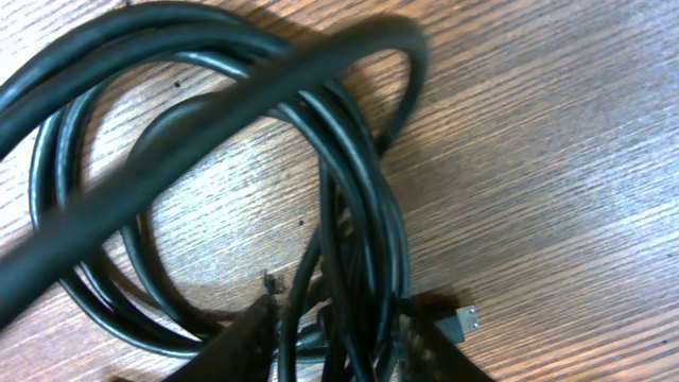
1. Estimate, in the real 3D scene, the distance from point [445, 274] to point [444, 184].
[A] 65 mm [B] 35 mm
[B] 35 mm
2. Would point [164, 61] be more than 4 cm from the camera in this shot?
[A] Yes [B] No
[A] Yes
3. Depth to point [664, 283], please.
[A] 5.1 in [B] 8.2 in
[A] 5.1 in
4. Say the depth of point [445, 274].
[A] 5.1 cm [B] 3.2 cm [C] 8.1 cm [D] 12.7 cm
[D] 12.7 cm
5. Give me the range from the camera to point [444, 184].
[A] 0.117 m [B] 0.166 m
[A] 0.117 m
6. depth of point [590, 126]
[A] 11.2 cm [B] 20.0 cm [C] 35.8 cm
[A] 11.2 cm
